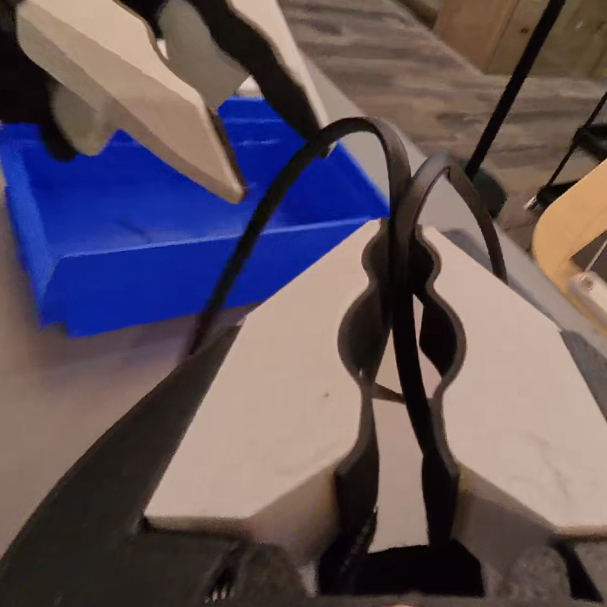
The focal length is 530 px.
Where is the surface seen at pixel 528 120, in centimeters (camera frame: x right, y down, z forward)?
(133.5, -108.0, 286.1)

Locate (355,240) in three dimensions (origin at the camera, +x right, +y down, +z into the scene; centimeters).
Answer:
(1.3, -1.5, 12.1)

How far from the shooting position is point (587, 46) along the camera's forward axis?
137.82 inches

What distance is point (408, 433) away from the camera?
17.74 inches

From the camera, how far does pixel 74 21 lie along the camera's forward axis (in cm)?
14.0

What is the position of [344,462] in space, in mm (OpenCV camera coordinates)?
(6, 21, 72)

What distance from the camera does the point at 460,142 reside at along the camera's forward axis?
2425mm

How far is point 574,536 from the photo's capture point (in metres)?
0.059

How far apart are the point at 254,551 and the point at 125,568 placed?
1.4cm

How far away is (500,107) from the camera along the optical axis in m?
1.798

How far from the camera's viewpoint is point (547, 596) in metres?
0.053

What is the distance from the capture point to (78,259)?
380 millimetres

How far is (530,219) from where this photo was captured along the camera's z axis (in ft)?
6.886

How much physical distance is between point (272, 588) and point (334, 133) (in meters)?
0.133
